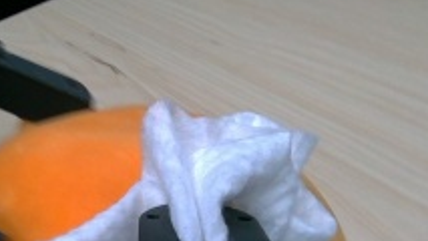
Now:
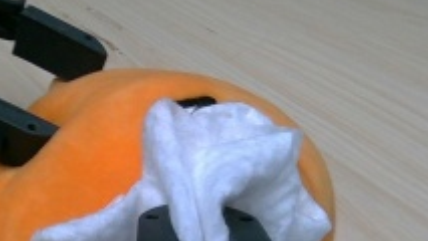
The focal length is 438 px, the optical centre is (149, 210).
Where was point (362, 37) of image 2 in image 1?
[375, 30]
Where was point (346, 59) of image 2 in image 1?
[359, 56]
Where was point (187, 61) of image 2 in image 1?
[192, 77]
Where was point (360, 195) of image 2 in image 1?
[382, 205]
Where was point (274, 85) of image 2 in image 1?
[283, 93]
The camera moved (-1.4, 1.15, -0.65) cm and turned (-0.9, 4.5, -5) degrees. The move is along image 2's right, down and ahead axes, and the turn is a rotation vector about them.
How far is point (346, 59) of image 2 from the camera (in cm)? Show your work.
In image 1: (359, 56)
Lens distortion: small
With the camera's turn undone = (359, 56) rotated by (0.9, -4.5, 5) degrees = (331, 71)
Disparity in x = 331 - 346 = -15 px
Pixels from centre = 331 - 149 = 182 px
Depth = (focal length × move right - pixels from centre × move ahead) / disparity = (438 × (-1.4) - 182 × (-0.65)) / (-15) = (-613.2 - (-118.3)) / (-15) = -494.9 / (-15) = 33.0 cm
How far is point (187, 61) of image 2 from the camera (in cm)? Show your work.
In image 1: (192, 77)
Lens distortion: small
With the camera's turn undone = (192, 77) rotated by (0.9, -4.5, 5) degrees = (169, 73)
Disparity in x = 169 - 187 = -18 px
Pixels from centre = 169 - 149 = 20 px
Depth = (focal length × move right - pixels from centre × move ahead) / disparity = (438 × (-1.4) - 20 × (-0.65)) / (-18) = (-613.2 - (-13)) / (-18) = -600.2 / (-18) = 33.3 cm
